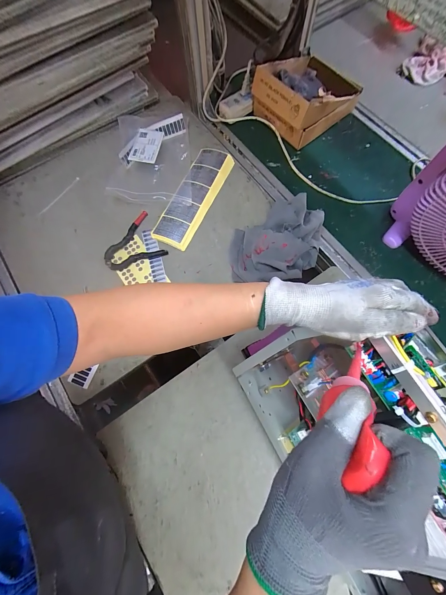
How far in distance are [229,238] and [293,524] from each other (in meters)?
0.506

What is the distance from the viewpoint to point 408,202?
1.797ft

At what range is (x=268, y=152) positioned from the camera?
0.658 m

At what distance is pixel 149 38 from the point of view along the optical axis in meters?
0.573

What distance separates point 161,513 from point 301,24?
47.13 inches

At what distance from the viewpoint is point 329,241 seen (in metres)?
0.583

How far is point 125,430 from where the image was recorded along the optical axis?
47.2 centimetres

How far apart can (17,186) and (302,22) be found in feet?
2.866

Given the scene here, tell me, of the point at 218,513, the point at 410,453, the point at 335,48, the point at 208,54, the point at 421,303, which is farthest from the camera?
the point at 335,48

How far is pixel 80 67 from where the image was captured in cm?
54.2

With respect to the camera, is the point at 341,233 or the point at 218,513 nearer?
the point at 218,513

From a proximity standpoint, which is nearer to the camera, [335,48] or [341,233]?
[341,233]

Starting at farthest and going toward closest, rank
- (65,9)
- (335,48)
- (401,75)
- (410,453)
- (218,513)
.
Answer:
(335,48), (401,75), (65,9), (218,513), (410,453)

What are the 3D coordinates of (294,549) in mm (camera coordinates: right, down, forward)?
(42, 146, 149)

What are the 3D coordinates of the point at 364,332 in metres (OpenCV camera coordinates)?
(0.131, 0.032, 0.237)

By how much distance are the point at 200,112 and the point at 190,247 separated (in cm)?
38.4

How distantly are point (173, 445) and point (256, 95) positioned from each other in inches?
32.81

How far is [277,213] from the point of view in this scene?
0.565m

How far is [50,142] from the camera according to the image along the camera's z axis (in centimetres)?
64.8

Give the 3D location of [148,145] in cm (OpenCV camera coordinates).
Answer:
(-17.6, -36.0, 60.5)

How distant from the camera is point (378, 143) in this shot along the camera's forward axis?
689 millimetres

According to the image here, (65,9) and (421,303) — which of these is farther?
(65,9)

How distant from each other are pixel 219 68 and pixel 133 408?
81.1 centimetres
